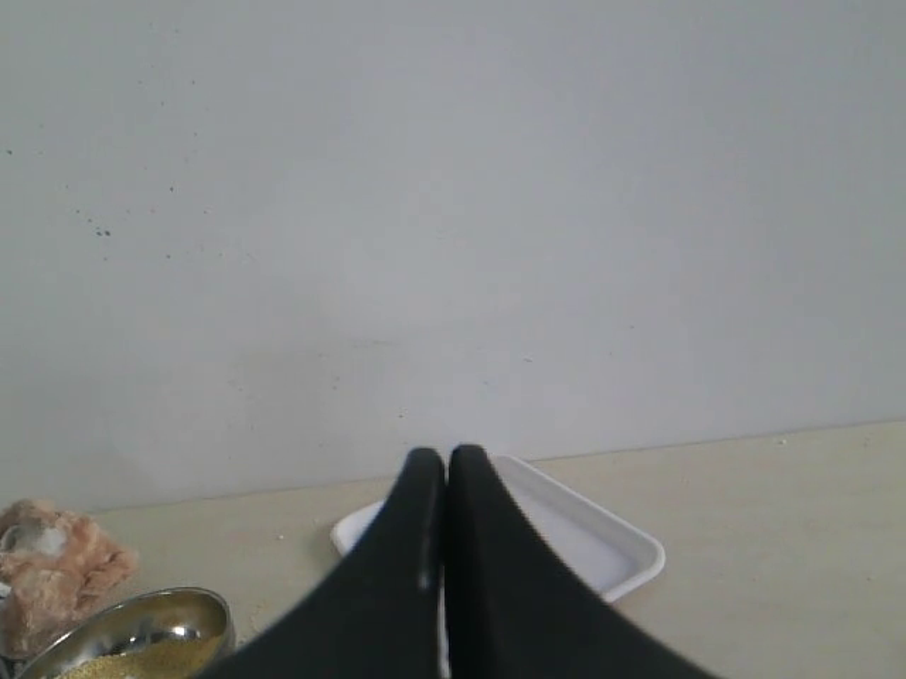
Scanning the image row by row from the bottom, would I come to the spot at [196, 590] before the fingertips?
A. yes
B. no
A. yes
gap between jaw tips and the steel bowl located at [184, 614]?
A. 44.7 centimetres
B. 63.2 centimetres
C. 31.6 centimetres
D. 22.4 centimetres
A. 44.7 centimetres
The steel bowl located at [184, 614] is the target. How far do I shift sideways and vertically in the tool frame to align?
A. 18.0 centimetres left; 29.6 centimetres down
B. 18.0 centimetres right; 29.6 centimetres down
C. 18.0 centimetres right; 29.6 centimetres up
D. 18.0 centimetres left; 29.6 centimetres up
A. 18.0 centimetres left; 29.6 centimetres down
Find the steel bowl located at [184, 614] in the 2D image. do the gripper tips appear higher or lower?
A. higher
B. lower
A. higher
